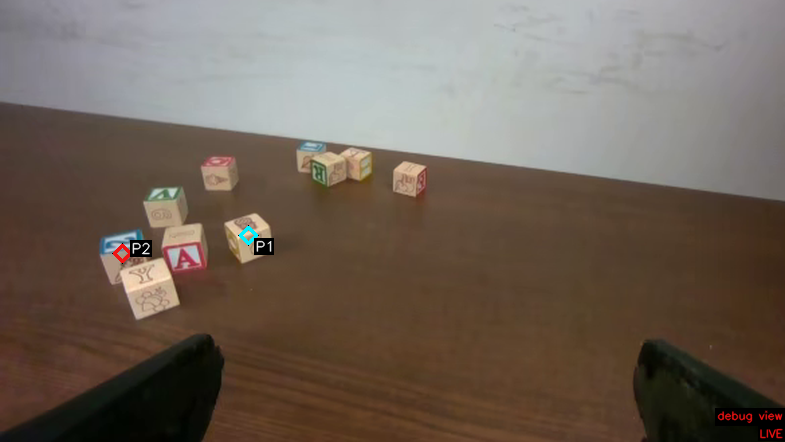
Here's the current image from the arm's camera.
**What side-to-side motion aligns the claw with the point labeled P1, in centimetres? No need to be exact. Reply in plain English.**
The side offset from the fingertips to the point labeled P1 works out to 16 centimetres to the left.

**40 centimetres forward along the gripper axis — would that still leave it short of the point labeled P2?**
No.

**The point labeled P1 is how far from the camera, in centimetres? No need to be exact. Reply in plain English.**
The estimated depth of the point labeled P1 from the camera is 39 centimetres.

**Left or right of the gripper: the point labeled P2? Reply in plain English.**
From the hand's current position, the point labeled P2 is to the left.

